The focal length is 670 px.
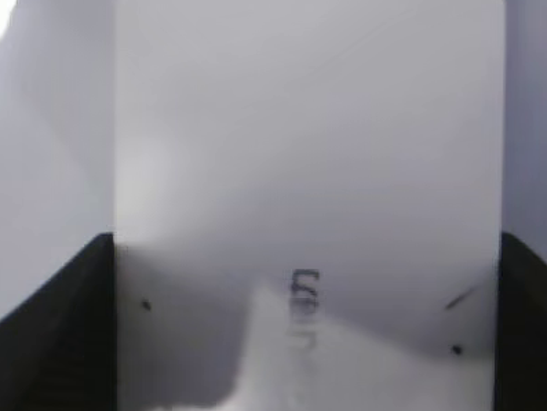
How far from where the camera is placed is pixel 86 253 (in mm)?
109

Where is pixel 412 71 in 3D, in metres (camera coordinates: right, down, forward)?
(0.021, -0.020, 0.101)

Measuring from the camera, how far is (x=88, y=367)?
9.7 centimetres

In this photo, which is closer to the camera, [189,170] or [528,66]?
[189,170]

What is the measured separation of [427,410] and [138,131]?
6.3cm

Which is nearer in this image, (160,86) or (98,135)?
(160,86)

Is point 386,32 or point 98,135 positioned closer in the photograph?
point 386,32

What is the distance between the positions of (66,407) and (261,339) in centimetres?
3.1

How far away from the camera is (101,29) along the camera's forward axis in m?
0.14

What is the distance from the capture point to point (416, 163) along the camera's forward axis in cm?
10.3

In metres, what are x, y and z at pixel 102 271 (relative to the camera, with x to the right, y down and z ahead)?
(-0.025, 0.009, 0.103)

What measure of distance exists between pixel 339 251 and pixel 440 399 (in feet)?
0.09

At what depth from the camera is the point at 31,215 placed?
0.16 m

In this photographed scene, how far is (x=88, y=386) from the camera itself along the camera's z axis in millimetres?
98

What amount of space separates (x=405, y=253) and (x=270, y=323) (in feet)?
0.08

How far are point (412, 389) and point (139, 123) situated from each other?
0.195ft

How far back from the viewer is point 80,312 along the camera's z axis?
0.09m

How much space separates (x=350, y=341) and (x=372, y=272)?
0.45 inches

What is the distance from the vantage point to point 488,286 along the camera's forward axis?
0.10 meters

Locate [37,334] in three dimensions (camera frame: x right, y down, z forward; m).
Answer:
(-0.029, 0.016, 0.088)

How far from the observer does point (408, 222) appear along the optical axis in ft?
0.34
